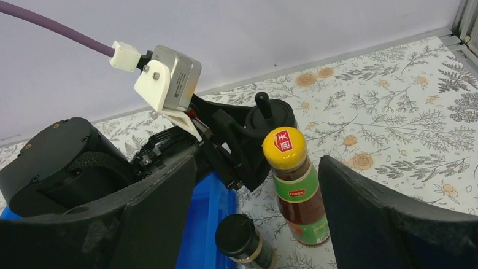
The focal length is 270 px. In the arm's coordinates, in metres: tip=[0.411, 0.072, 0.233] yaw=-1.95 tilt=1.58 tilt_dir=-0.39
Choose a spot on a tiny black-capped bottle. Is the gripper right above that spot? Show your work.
Tiny black-capped bottle: at (243, 239)
Spot straight below the gripper: (311, 263)
Offset right in the picture ≈ -0.048 m
Offset up in the picture ≈ 0.000 m
Picture right, in the arm's axes = (cos(yaw), sin(yaw)) = (cos(-1.95), sin(-1.95)) = (-0.370, -0.929)
Picture up, in the arm's axes = (-sin(yaw), cos(yaw)) = (0.929, -0.370)
Move = offset right · picture right + offset up · picture up = -0.048 · (-0.370, -0.929) + 0.000 · (0.929, -0.370) = (0.018, 0.045) m
Goal = tip + move = (0.411, 0.072) + (0.018, 0.045) = (0.429, 0.117) m
Length of the move = √(0.018² + 0.045²) = 0.048 m
Lined up (within 0.02 m)? 0.048 ≥ 0.02, so no
